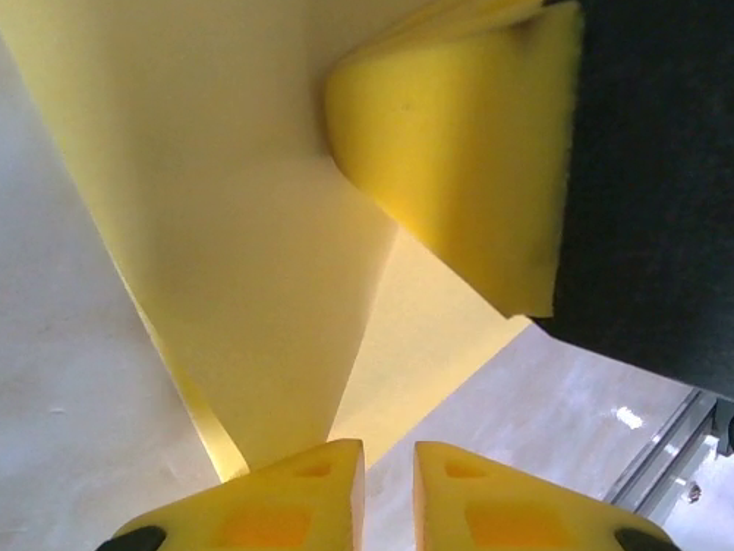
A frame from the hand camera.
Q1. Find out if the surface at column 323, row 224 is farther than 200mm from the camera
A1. No

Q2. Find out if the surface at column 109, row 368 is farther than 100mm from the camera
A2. No

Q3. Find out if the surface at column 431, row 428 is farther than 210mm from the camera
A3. No

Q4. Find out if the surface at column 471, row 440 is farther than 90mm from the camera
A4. Yes

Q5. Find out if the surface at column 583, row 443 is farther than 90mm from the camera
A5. Yes

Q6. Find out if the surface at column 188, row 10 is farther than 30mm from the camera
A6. Yes

